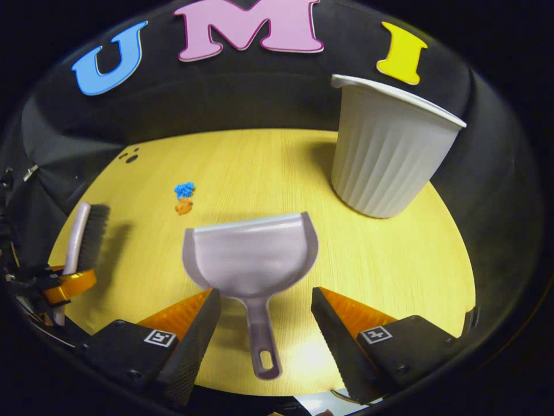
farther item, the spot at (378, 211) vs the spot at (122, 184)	spot at (122, 184)
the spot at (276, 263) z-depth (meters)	0.248
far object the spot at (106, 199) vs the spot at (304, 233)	spot at (106, 199)
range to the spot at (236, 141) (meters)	0.506
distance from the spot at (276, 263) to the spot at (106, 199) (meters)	0.476
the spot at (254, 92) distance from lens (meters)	0.421
